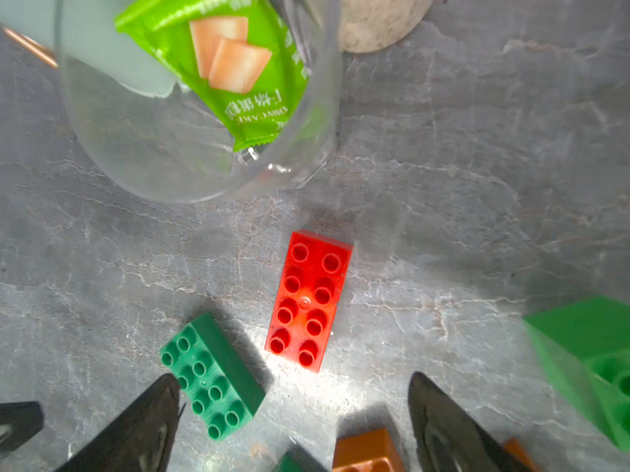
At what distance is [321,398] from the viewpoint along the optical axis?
0.16 metres

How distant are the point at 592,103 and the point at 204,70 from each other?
163mm

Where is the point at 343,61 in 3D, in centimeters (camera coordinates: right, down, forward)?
(1.4, -8.7, 14.2)

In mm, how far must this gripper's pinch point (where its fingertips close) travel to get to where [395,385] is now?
80

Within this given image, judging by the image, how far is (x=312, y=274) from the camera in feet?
0.44

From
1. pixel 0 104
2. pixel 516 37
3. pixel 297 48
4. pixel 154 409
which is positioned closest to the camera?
pixel 154 409

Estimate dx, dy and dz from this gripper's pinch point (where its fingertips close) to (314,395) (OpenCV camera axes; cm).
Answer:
(0.6, 4.0, 6.5)

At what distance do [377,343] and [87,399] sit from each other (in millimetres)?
235

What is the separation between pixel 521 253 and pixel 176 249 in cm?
19.4

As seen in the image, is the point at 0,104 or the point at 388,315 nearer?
the point at 388,315

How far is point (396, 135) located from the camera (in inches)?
5.52

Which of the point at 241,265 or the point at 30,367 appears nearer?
the point at 241,265

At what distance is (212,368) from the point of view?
0.15 m

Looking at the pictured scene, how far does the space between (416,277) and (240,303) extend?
0.10 metres

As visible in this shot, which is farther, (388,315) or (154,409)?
(388,315)

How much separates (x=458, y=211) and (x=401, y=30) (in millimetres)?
85

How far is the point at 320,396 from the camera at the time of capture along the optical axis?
0.523 feet

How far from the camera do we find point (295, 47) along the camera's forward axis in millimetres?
99

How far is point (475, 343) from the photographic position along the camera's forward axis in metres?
0.14

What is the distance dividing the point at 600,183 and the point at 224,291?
19.5 centimetres

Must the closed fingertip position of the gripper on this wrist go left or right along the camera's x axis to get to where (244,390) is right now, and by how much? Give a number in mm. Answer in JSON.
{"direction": "left", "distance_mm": 35}

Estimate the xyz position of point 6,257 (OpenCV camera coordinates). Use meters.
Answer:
(-0.269, 0.017, 0.208)

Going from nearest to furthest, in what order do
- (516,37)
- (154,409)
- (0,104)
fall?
(154,409) < (516,37) < (0,104)

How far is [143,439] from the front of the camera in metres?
0.07

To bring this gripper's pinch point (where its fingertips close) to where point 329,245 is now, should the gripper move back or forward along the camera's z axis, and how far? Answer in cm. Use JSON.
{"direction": "forward", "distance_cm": 3.7}

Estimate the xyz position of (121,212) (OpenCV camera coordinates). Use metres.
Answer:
(-0.140, -0.016, 0.179)

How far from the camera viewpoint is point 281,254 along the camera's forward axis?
15.7 centimetres
